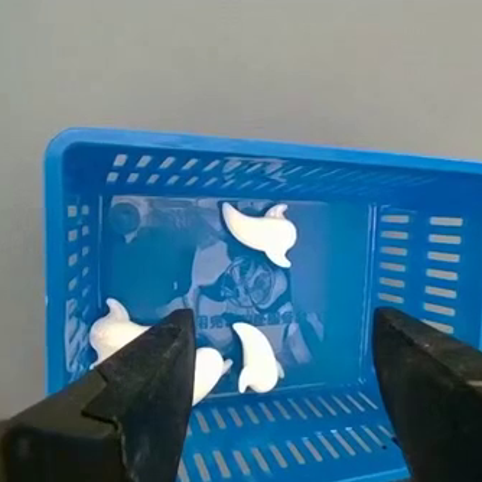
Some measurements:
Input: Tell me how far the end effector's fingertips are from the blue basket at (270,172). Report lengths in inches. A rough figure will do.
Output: 3
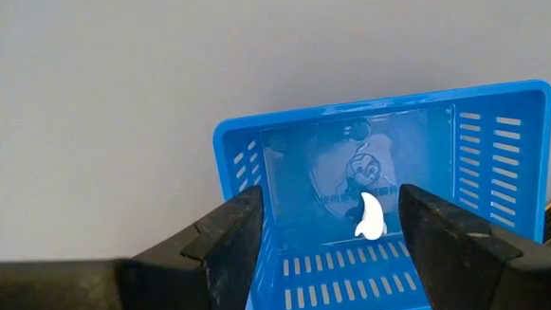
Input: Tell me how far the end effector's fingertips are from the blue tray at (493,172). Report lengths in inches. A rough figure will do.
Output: 5
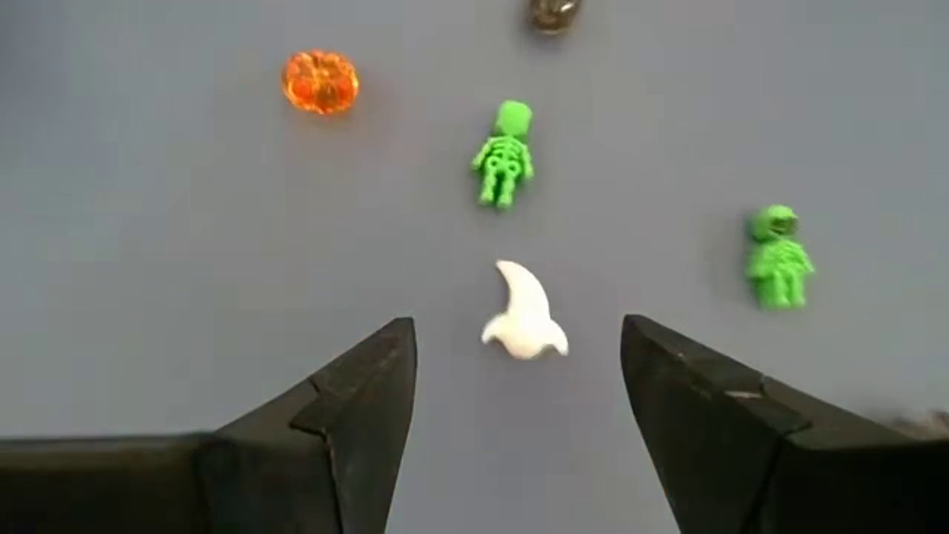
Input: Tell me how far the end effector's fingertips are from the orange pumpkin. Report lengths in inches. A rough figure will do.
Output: 4
